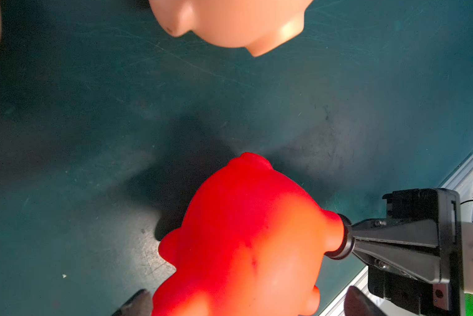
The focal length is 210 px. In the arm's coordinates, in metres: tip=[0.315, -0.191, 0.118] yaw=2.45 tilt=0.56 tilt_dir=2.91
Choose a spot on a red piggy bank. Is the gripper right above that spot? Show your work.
Red piggy bank: at (253, 239)
Where the gripper would land: (227, 255)
Gap right in the image ≈ 0.014 m
Gap up in the image ≈ 0.006 m
Image right, in the arm's axes = (cos(yaw), sin(yaw)) = (cos(2.45), sin(2.45)) = (-0.770, 0.638)
Image up, in the arm's axes = (-sin(yaw), cos(yaw)) = (-0.638, -0.770)
Move = gap right × image right + gap up × image up = 0.014 × (-0.770, 0.638) + 0.006 × (-0.638, -0.770) = (-0.015, 0.004) m
Target = tip + move = (0.315, -0.191) + (-0.015, 0.004) = (0.300, -0.187) m
Length of the move = √((-0.015)² + 0.004²) = 0.016 m
Lined up (within 0.02 m)? 0.016 < 0.02, so yes
